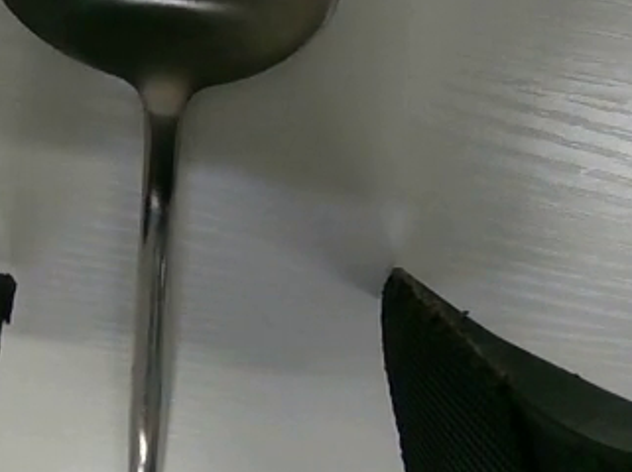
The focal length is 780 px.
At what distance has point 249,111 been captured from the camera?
12.7cm

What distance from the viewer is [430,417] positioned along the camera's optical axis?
118 mm

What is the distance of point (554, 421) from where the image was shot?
0.082m

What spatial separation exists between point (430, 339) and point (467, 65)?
1.67 inches

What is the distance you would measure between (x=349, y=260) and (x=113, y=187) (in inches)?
1.82

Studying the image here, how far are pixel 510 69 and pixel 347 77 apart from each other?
0.99 inches

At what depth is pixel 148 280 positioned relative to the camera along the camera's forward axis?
0.151 meters

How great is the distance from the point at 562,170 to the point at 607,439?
6.9 centimetres

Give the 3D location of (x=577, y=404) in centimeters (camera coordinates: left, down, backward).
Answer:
(-2.8, 1.8, -8.9)

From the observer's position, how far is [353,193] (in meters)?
0.139

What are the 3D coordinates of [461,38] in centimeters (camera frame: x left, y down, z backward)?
(-2.2, -3.0, -11.9)

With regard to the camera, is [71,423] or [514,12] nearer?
[514,12]

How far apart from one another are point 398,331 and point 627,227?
0.045m

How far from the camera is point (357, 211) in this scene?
0.141m

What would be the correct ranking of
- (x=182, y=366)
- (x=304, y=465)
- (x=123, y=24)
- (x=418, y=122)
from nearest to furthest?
(x=123, y=24) < (x=418, y=122) < (x=182, y=366) < (x=304, y=465)

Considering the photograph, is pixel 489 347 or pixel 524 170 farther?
pixel 524 170

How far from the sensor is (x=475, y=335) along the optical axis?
11.3 centimetres

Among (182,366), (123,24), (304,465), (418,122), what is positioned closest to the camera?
(123,24)

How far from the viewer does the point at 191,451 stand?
0.621ft

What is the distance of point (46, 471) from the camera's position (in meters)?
0.197

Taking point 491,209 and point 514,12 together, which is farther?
point 491,209

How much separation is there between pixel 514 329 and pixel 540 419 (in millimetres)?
80

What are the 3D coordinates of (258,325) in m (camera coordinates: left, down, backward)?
(0.012, 0.018, -0.160)
